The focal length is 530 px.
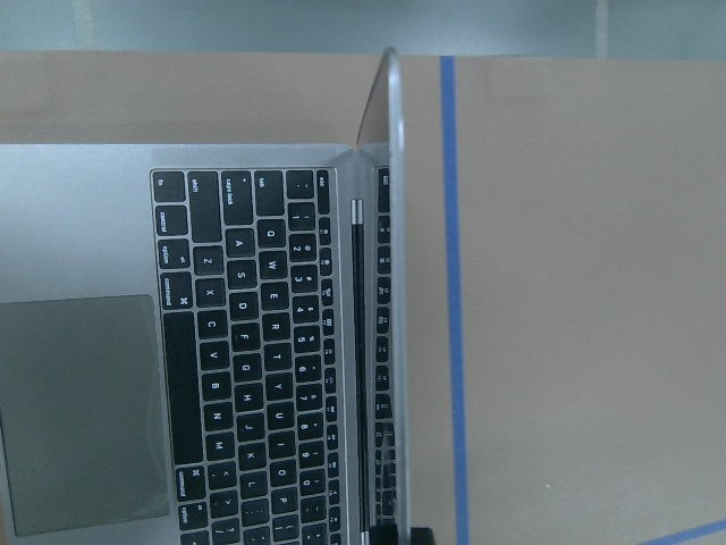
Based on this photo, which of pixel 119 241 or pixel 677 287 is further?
pixel 677 287

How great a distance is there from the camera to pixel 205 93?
31.1cm

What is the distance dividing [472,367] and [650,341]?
150mm

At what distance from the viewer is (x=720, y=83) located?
0.391 metres

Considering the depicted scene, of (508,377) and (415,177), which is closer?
(415,177)

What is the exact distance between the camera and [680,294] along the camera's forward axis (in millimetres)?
409

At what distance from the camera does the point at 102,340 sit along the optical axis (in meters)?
0.300

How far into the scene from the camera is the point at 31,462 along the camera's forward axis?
0.299 m

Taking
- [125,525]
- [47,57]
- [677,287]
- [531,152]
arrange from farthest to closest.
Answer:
[677,287] → [531,152] → [125,525] → [47,57]

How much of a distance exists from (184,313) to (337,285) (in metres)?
0.093

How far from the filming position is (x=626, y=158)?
1.258 feet

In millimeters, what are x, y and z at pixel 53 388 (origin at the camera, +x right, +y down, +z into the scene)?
(-175, 65, 297)

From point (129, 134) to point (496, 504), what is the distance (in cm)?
35.7

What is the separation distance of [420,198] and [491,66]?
0.328ft

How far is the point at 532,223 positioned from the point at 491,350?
0.095m

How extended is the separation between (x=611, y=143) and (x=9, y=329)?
0.405m

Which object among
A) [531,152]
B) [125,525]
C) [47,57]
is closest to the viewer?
[47,57]

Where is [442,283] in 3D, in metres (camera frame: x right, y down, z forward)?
(0.055, 0.006, 0.362)

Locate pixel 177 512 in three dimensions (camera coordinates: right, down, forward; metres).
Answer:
(-0.113, 0.145, 0.321)

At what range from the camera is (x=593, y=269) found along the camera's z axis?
389mm

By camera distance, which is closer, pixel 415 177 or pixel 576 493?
pixel 415 177

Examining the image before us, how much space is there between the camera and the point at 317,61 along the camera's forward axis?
0.324 meters

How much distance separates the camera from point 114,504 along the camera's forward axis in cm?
31.1
